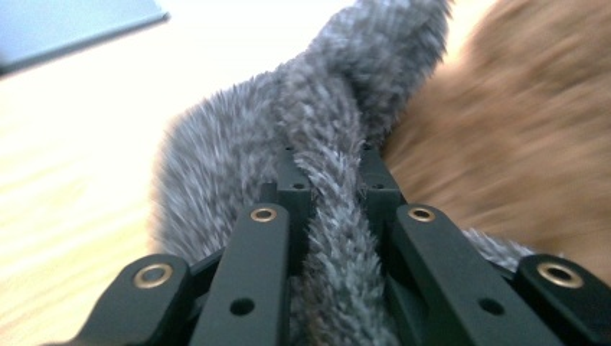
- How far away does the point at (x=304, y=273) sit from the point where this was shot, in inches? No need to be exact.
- 3 inches
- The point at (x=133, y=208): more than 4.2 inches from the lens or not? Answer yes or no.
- Yes
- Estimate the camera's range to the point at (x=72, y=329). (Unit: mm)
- 180 millimetres
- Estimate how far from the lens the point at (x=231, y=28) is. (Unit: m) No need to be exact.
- 0.35 metres
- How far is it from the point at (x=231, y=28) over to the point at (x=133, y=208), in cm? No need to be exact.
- 23 centimetres
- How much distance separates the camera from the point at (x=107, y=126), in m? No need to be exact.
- 0.28 metres
